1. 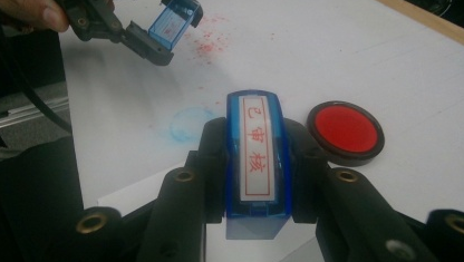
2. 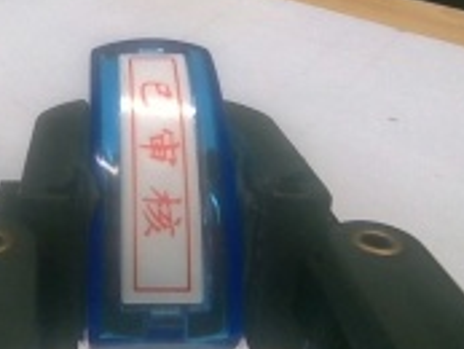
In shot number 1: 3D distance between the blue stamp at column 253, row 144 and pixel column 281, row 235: 114 mm
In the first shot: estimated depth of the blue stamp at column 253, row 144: 86 mm
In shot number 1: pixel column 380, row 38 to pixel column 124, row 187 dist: 379 mm
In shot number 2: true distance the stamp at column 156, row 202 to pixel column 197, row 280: 12 mm
